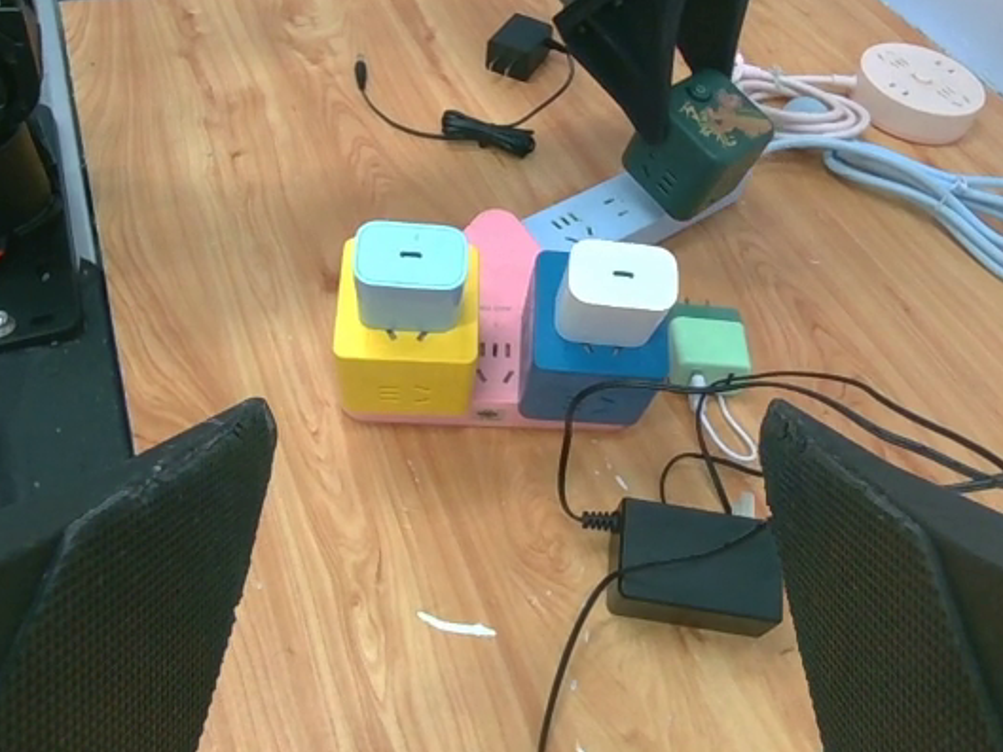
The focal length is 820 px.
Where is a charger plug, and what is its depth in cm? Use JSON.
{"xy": [713, 591], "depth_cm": 34.1}
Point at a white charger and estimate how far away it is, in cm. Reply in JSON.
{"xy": [619, 283], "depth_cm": 31.3}
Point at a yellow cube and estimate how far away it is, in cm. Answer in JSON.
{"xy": [406, 372], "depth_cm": 34.0}
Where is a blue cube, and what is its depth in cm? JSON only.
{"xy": [564, 364], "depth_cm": 34.1}
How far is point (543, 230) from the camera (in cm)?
47.7
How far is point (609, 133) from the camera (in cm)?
59.3
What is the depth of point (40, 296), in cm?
42.2
